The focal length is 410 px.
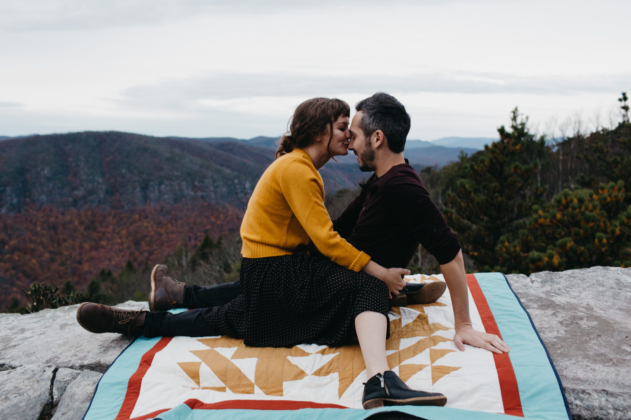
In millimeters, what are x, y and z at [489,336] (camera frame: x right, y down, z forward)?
(946, 689, 2234)

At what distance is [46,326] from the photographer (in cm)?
316

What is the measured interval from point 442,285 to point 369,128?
123 cm

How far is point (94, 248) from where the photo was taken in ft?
184

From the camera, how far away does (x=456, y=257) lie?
6.90 feet

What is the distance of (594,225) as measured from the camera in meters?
5.77

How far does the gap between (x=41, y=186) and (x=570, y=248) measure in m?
84.5

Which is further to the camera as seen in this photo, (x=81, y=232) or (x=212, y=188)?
(x=212, y=188)

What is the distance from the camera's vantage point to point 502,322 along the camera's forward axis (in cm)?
255

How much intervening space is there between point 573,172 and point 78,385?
2332cm

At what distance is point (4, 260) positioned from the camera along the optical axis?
50.4m

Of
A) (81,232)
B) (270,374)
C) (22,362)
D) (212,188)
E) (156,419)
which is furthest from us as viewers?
(212,188)

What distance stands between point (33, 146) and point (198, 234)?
49.1 metres

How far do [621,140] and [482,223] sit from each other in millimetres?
7992

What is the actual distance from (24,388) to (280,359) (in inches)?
56.9

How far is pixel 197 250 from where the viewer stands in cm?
2778

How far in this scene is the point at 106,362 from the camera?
2.51m

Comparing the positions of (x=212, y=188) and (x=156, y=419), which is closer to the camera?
(x=156, y=419)

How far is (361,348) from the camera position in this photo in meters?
2.11

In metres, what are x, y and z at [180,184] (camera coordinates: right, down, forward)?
(-24.81, -4.72, 75.12)

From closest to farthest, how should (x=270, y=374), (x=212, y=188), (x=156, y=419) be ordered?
(x=156, y=419) < (x=270, y=374) < (x=212, y=188)

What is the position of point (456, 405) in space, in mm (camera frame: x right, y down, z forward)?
(654, 907, 1896)

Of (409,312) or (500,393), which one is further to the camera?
(409,312)
